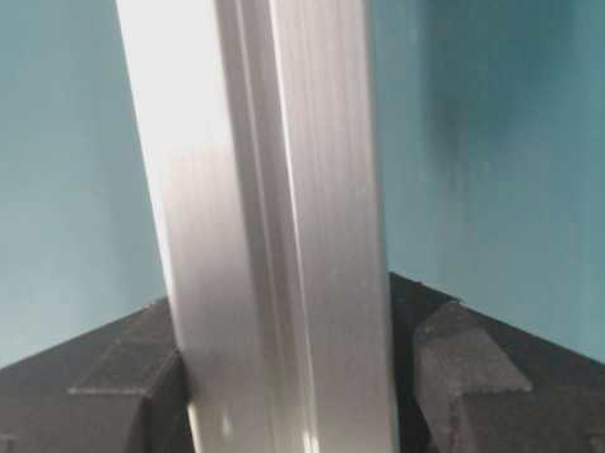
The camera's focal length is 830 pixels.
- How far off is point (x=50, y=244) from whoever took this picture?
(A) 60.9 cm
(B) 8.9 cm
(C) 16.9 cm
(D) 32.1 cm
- D
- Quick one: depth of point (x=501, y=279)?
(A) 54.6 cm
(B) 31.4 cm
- B
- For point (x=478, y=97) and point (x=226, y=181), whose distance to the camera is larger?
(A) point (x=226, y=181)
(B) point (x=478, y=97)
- B
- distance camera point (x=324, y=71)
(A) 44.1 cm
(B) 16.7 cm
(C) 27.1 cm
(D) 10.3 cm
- D
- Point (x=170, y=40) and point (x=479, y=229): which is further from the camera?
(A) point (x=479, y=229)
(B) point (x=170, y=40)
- A
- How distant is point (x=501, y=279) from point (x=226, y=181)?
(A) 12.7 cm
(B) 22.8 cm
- B
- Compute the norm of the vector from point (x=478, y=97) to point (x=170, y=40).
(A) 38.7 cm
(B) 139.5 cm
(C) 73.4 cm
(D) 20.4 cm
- D
